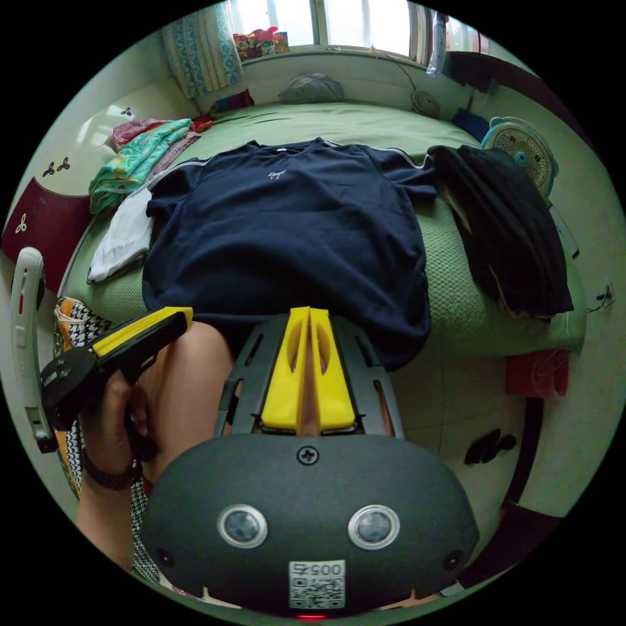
Prompt: I'd like to know how much farther pixel column 239, row 218 is than pixel column 340, row 238 from where the camera is.
Response: ~37mm

Prompt: Tell me how far it is between the green bed at column 456, row 293 and the dark blue t-shirt at column 287, row 228.
Response: ~261mm

Prompt: Camera-wise, pixel column 392, row 336 or the dark blue t-shirt at column 287, row 228, which is closer?
Response: pixel column 392, row 336

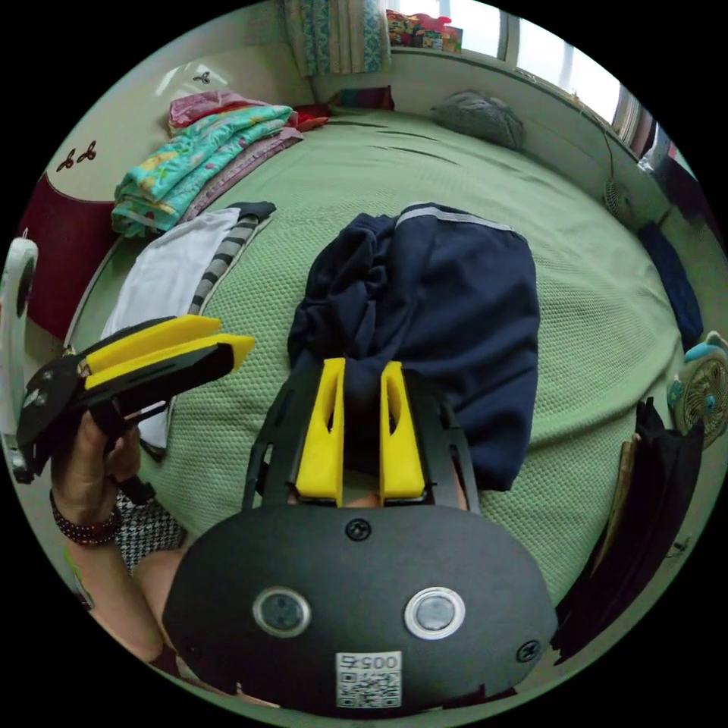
Prompt: I'd like to know how much farther pixel column 262, row 268 is than pixel column 462, row 331 from where the camera is.
Response: ~54mm

Prompt: Tell me how far it is between the t-shirt at column 447, row 303 and pixel column 462, row 331.
Response: ~30mm

Prompt: Camera-wise, pixel column 394, row 319 or pixel column 337, row 190, which is closer?
Response: pixel column 394, row 319

